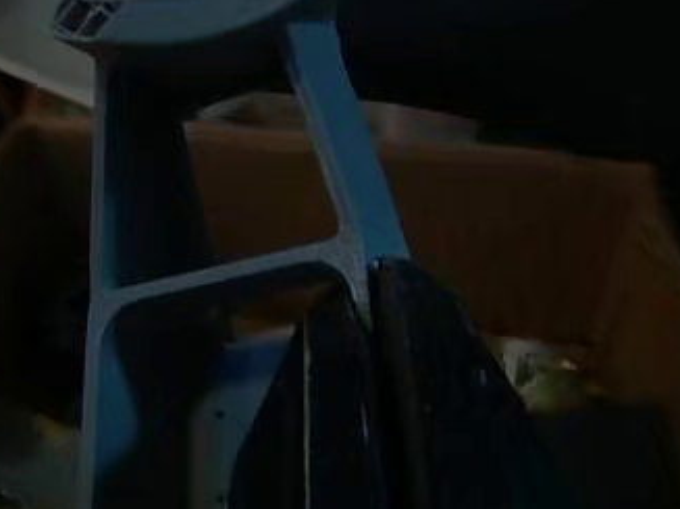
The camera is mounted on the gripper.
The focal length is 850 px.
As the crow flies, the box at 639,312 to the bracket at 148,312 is 448 millimeters.
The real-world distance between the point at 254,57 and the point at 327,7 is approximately 13 millimeters.
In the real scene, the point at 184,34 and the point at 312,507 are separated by 70 millimeters, point to point.
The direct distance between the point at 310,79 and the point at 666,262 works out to 399 millimeters.
